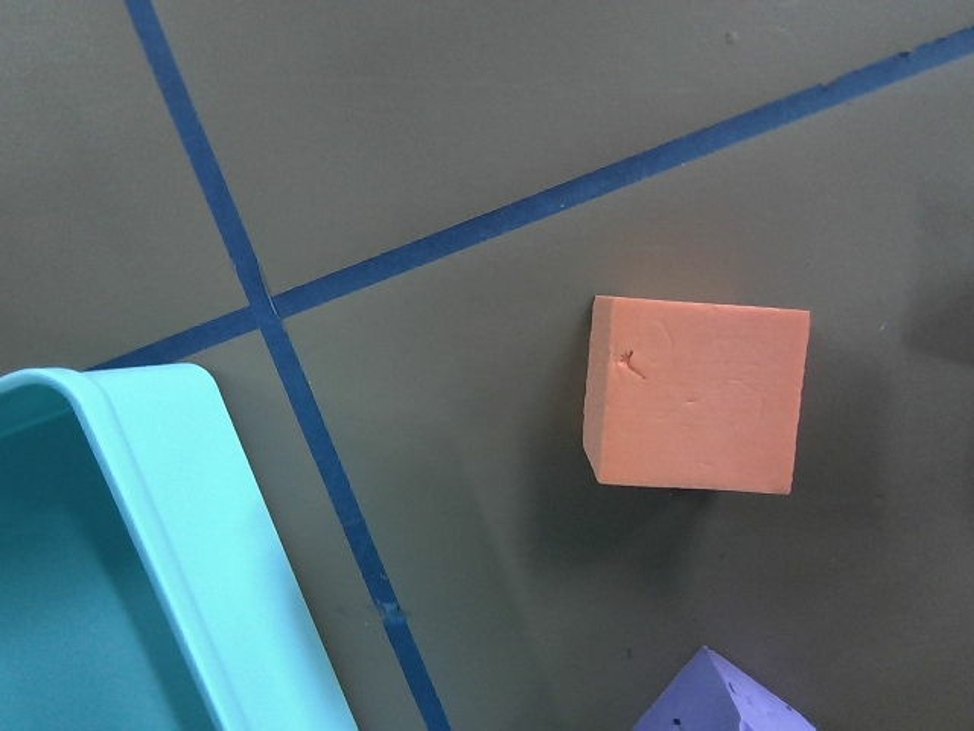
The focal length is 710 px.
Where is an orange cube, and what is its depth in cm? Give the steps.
Pixel: (694, 384)
Edges: (688, 488), (701, 304)
Apparent size = sqrt((701 - 688)**2 + (488 - 304)**2) = 184 px
True size ~ 6.0 cm
Depth = focal length * true size / apparent size = 710 * 6.0 / 184 = 23.2 cm
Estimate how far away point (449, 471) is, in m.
0.294
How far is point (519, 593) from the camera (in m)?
0.300
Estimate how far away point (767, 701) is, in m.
0.286
